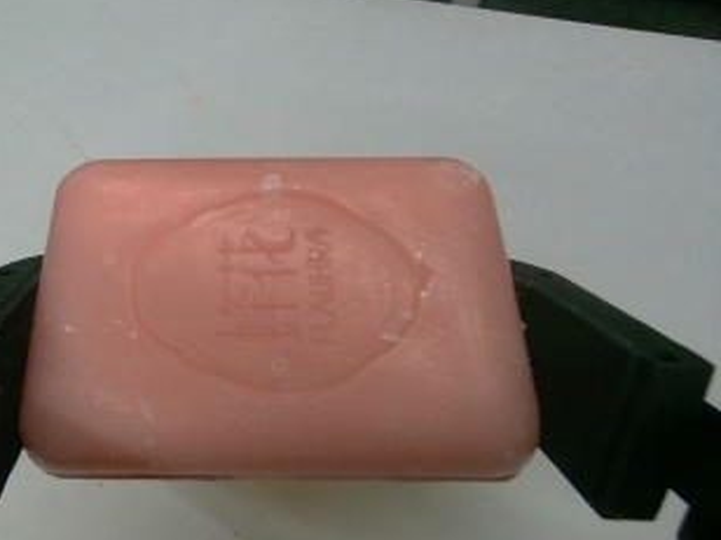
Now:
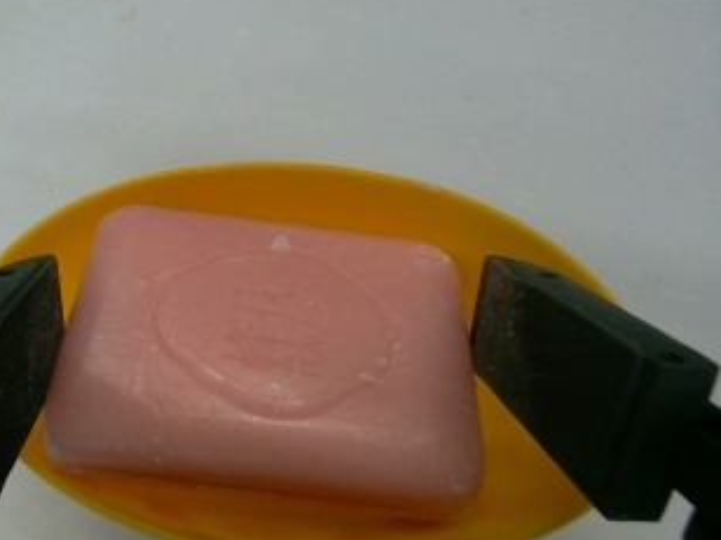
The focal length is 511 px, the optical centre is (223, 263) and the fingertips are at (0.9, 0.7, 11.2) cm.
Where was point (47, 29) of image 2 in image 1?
[136, 102]
